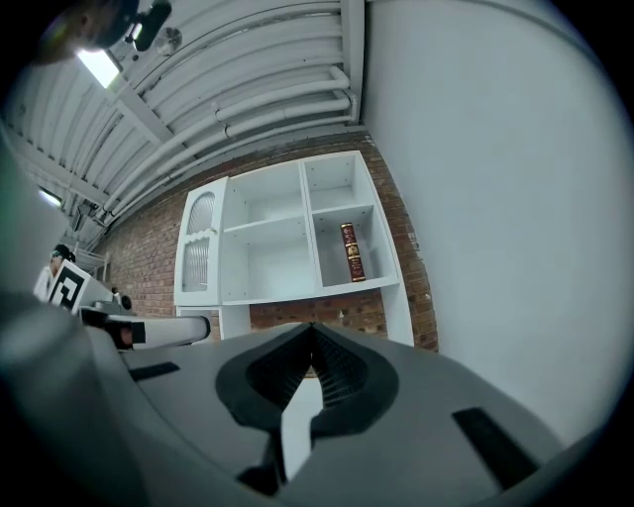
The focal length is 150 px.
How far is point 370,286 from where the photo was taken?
0.489 metres

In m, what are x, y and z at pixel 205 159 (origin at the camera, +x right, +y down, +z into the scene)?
(-1.092, -0.894, 1.120)

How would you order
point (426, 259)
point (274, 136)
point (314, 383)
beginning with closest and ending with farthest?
point (314, 383) < point (426, 259) < point (274, 136)

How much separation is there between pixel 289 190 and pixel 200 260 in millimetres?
615

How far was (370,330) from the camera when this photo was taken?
2.333 ft

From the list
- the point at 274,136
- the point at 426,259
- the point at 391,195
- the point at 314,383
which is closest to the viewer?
the point at 314,383

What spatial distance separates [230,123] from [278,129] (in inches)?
15.90

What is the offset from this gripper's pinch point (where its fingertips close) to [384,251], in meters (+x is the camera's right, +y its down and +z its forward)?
(0.264, -0.055, 0.439)

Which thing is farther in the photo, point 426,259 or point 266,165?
point 266,165

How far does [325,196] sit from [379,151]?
0.663 meters

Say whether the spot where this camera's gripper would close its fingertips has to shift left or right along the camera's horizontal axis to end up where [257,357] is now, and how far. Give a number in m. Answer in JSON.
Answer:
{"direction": "left", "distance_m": 0.020}

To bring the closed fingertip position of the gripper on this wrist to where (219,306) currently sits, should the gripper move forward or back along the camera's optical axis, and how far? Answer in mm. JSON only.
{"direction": "forward", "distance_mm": 411}

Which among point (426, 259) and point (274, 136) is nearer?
point (426, 259)

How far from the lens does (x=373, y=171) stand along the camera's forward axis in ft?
3.198

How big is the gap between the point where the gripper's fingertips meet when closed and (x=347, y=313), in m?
0.714

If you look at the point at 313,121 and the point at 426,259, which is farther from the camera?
the point at 313,121

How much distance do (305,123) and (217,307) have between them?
1.396 m

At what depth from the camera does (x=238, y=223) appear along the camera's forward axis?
0.754 m

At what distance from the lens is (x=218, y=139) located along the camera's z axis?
3.031 ft

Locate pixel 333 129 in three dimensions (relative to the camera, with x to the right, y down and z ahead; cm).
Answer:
(14.3, -112.4, 114.5)

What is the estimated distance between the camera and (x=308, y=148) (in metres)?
1.103

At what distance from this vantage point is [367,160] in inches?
39.73

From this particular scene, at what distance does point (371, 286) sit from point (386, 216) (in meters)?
0.572

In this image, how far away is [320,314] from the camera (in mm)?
758

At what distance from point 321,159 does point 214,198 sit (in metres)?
0.572

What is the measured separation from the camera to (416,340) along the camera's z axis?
0.667 meters

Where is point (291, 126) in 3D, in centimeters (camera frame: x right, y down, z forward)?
(-21.4, -103.3, 101.2)
